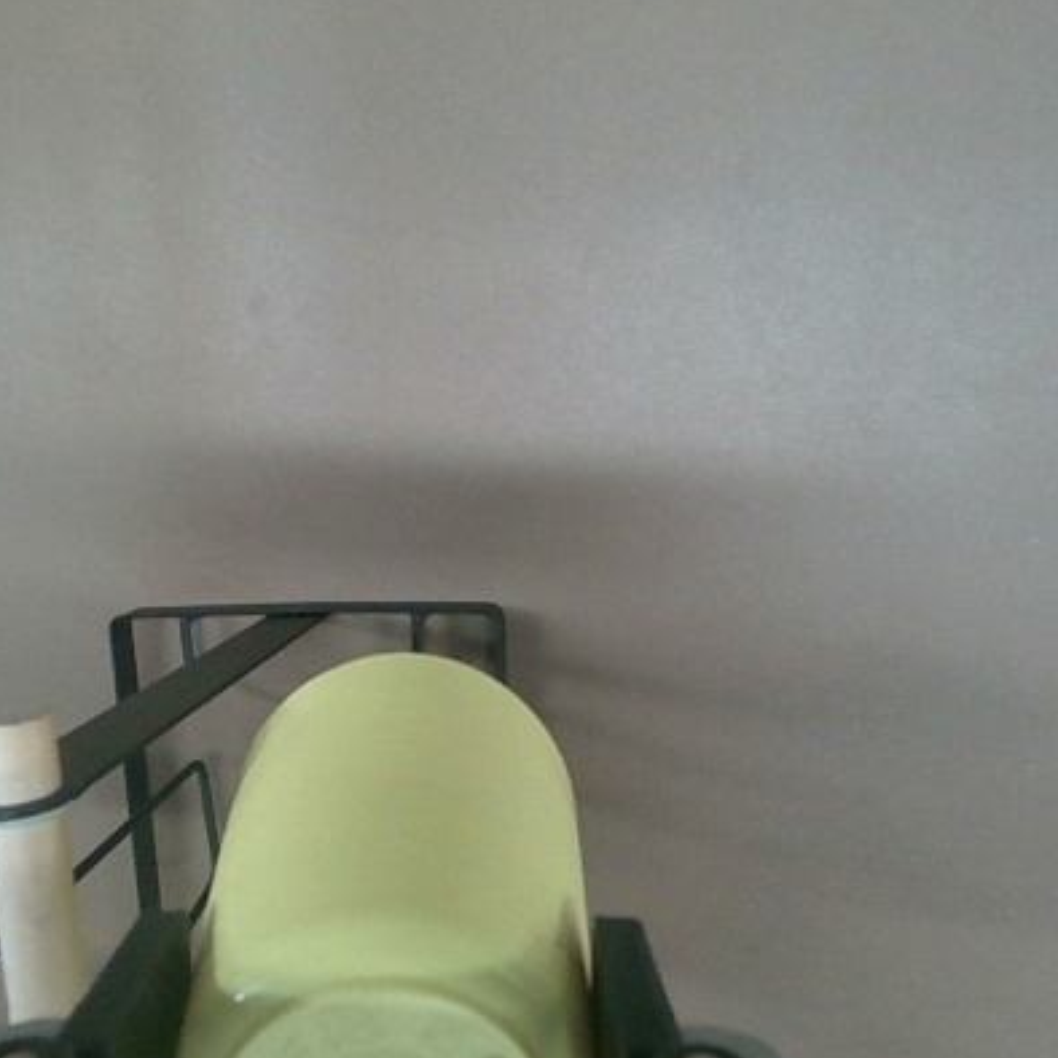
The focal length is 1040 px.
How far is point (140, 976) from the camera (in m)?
0.135
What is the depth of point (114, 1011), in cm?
12.7
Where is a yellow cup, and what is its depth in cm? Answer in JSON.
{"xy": [385, 1048], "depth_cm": 12.8}
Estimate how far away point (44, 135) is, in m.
0.329
